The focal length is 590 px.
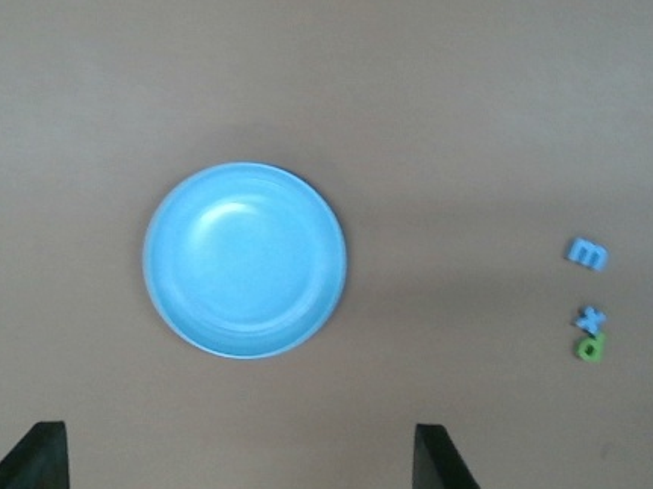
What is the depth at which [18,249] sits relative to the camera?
58.3 cm

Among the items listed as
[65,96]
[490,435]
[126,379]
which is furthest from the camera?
[490,435]

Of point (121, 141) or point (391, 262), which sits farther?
point (391, 262)

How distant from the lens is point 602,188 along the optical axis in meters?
0.638

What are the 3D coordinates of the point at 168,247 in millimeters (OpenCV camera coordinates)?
(-161, 3, 588)

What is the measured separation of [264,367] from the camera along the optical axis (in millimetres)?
627

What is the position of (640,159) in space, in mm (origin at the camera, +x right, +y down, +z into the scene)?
(326, -89, 637)

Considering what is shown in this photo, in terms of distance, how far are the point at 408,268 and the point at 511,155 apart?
158 millimetres

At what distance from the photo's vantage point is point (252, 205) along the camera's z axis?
0.597 meters

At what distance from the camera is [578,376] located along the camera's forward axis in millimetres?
665

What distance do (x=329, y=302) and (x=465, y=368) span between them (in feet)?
0.569

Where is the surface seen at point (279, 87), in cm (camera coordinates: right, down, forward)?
(-4.8, -15.9, 58.7)

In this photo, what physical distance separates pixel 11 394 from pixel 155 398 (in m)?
0.155

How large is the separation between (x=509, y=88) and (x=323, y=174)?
0.686ft

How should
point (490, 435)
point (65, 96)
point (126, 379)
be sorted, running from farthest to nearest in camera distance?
point (490, 435)
point (126, 379)
point (65, 96)

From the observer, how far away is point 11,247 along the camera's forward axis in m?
0.582

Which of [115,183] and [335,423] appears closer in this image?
[115,183]

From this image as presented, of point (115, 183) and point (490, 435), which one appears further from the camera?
point (490, 435)

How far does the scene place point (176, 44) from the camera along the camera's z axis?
1.872 ft

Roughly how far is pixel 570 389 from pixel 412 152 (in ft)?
1.034

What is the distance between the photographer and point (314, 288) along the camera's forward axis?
0.610 meters

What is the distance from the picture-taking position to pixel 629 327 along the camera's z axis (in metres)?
0.664

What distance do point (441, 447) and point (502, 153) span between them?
52.6cm
